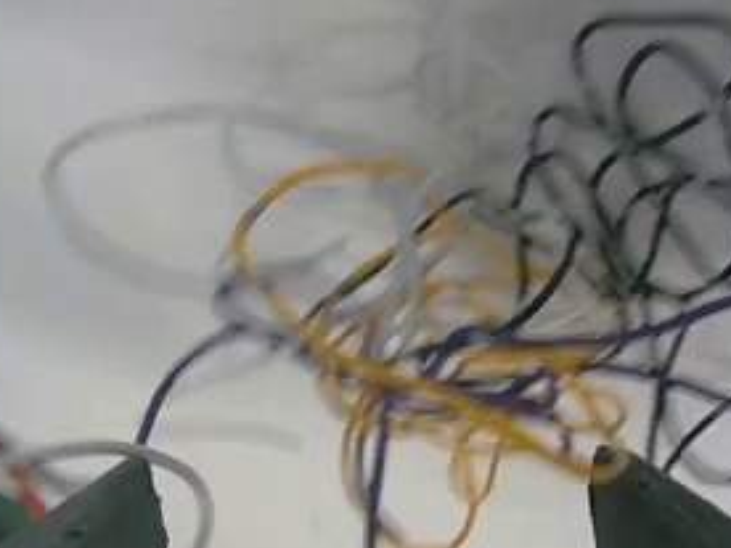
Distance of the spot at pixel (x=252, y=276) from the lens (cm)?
23.1 cm from the camera.
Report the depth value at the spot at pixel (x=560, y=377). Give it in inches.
7.6 in.
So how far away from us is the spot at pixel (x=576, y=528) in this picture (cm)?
22.0 cm from the camera.
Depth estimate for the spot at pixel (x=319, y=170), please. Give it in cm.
The camera is 20.5 cm from the spot at pixel (x=319, y=170).
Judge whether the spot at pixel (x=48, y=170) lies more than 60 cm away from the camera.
no
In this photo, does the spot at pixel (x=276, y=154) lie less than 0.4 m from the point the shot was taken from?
yes
